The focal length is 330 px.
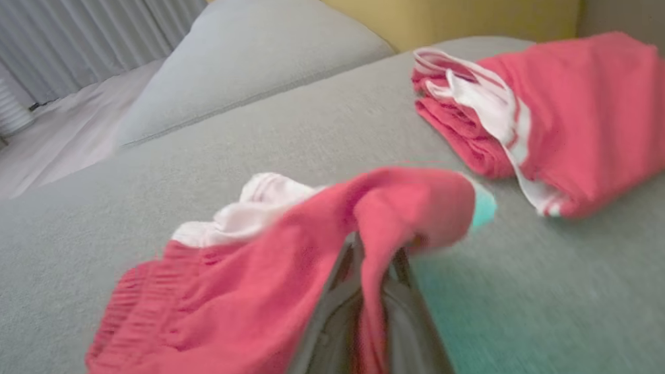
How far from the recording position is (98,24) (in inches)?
126.16

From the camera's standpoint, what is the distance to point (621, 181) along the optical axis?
140 mm

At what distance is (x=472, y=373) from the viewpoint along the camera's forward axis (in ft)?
0.38

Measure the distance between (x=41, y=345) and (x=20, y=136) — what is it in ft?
10.75

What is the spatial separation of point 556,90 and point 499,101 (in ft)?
0.12

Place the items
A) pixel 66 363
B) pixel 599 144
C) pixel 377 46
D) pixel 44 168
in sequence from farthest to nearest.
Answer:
1. pixel 44 168
2. pixel 377 46
3. pixel 66 363
4. pixel 599 144

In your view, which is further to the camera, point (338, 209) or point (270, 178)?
point (270, 178)

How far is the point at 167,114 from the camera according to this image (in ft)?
1.99

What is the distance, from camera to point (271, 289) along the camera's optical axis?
4.41 inches

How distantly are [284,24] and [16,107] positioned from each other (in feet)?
10.14

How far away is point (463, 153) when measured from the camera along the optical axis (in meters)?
0.20

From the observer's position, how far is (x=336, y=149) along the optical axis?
260 millimetres

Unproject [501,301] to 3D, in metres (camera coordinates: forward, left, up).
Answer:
(0.133, -0.075, -0.050)

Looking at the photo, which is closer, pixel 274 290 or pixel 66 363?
pixel 274 290

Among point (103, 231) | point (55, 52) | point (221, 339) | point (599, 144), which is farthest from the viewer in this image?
point (55, 52)

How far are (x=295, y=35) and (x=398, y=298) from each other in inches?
28.82

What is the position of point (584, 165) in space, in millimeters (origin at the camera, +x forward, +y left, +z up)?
(146, -122, 11)

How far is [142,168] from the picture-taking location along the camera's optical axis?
0.33 m

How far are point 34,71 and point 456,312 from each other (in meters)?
4.38

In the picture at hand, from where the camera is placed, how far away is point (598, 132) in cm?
15.7

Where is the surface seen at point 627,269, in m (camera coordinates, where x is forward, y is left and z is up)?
(0.126, -0.130, -0.036)

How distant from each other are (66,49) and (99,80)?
33.8cm

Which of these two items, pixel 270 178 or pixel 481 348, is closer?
pixel 481 348
